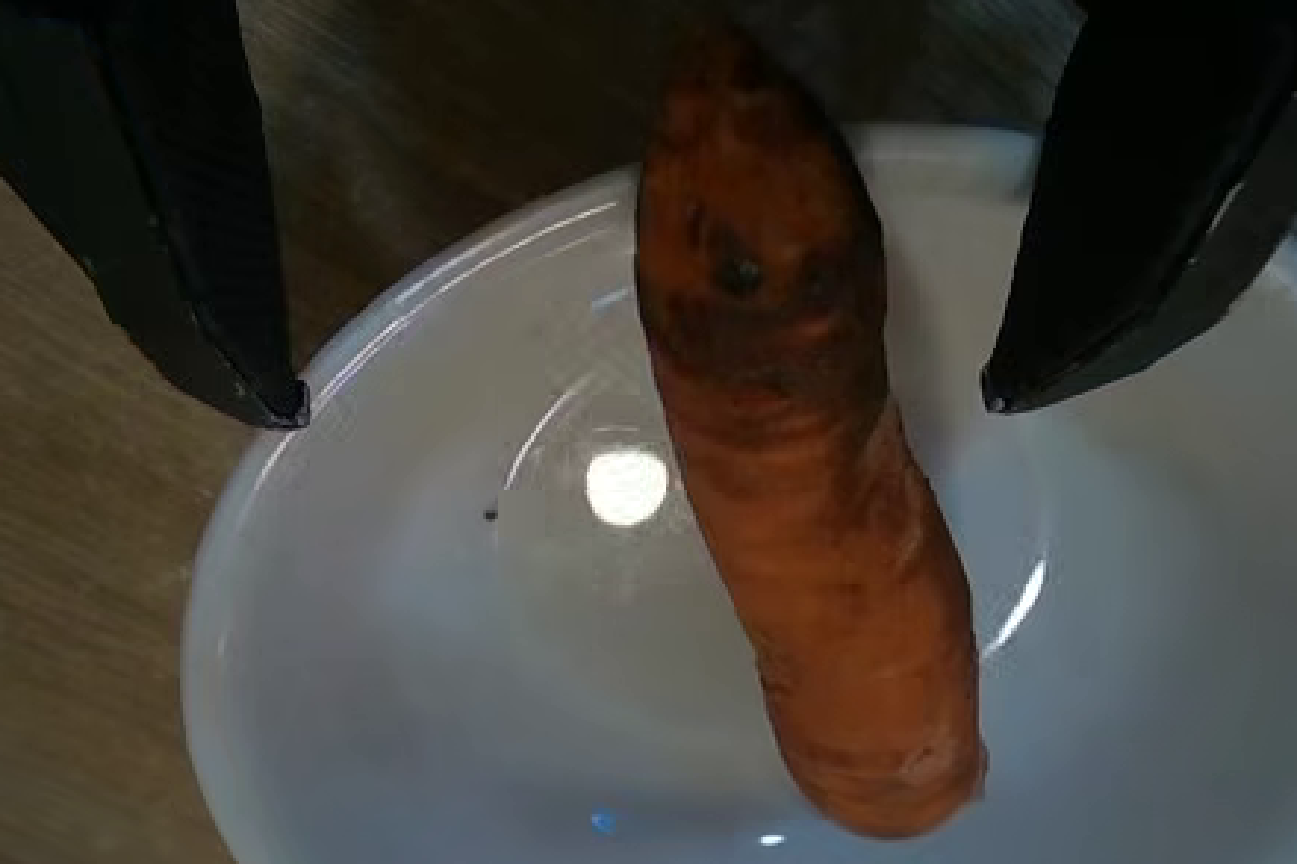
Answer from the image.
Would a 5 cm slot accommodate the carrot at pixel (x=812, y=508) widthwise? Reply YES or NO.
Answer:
YES.
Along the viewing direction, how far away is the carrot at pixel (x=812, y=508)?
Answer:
11.9 cm or so.
